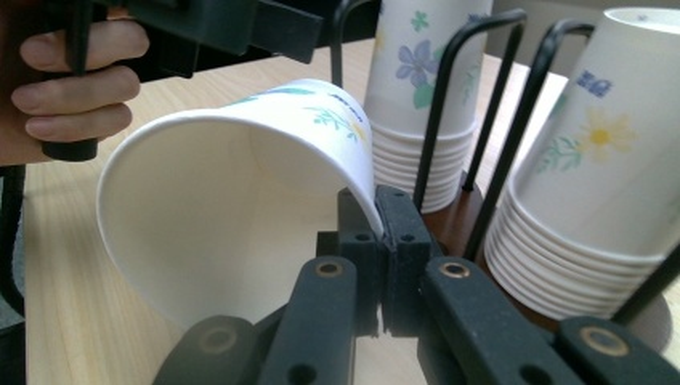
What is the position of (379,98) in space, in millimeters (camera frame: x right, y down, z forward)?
(22, -52, 193)

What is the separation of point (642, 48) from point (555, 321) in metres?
0.12

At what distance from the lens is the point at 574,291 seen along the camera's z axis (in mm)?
152

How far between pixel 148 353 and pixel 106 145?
22.6cm

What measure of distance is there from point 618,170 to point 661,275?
38mm

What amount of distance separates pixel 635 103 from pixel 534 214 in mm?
57

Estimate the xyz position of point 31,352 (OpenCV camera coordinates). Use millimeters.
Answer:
(-145, 76, 164)

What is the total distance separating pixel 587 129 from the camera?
128 mm

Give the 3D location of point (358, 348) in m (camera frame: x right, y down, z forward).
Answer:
(0.009, 0.075, 0.165)

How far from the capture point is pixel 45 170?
281 millimetres

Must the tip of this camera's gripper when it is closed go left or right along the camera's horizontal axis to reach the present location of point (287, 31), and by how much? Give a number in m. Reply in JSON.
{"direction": "left", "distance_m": 0.035}

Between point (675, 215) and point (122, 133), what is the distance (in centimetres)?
39.1

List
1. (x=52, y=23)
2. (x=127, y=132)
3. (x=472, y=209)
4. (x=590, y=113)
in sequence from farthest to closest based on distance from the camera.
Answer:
(x=127, y=132) > (x=472, y=209) > (x=52, y=23) > (x=590, y=113)

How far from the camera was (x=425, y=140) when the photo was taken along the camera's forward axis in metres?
0.17

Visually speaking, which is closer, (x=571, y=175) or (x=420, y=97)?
(x=571, y=175)

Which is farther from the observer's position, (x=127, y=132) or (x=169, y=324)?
(x=127, y=132)

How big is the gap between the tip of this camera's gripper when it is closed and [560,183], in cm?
8.6

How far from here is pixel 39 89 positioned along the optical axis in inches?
5.98

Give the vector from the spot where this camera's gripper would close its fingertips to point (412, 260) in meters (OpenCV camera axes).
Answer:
(0.006, 0.007, -0.042)

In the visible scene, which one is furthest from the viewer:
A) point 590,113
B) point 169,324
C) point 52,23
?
point 169,324

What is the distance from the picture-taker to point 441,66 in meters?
0.15

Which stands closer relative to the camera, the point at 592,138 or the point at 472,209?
the point at 592,138

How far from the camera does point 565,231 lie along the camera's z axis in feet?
0.47

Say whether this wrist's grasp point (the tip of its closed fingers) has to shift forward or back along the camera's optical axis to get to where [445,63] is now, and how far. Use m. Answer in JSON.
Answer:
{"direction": "forward", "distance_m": 0.038}

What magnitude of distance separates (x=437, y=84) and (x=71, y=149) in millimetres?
184

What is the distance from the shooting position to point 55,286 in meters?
0.19

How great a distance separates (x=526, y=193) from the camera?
0.516 ft
